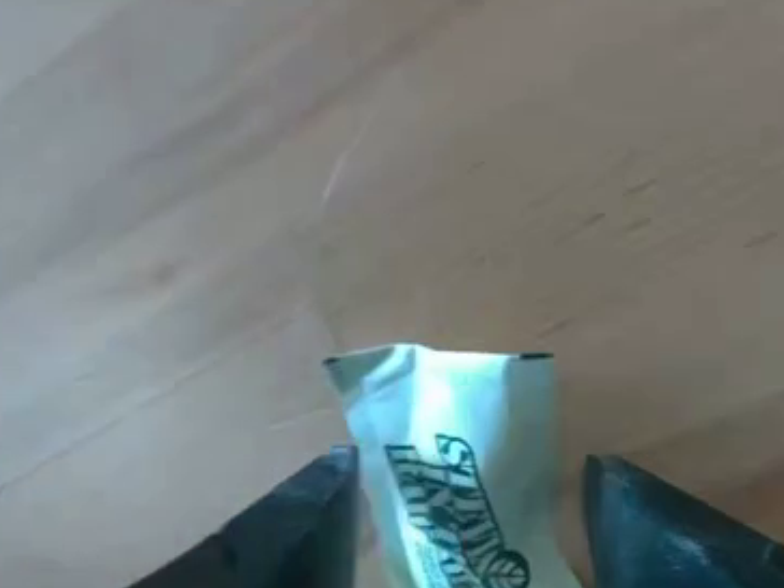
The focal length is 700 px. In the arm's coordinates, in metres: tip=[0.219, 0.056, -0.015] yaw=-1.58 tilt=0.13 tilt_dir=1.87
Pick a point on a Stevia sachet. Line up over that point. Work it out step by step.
Stevia sachet: pixel (459, 511)
Going straight down, the gripper lands at: (484, 487)
Offset right in the image ≈ -0.003 m
Offset up in the image ≈ 0.002 m
Image right, in the arm's axes = (cos(yaw), sin(yaw)) = (cos(-1.58), sin(-1.58)) = (-0.009, -1.000)
Image up, in the arm's axes = (-sin(yaw), cos(yaw)) = (1.000, -0.009)
Move = offset right · image right + offset up · image up = -0.003 · (-0.009, -1.000) + 0.002 · (1.000, -0.009) = (0.002, 0.003) m
Goal = tip + move = (0.219, 0.056) + (0.002, 0.003) = (0.221, 0.059) m
Length of the move = √(0.002² + 0.003²) = 0.004 m
Lined up before the move (within 0.02 m)? 0.004 < 0.02, so yes
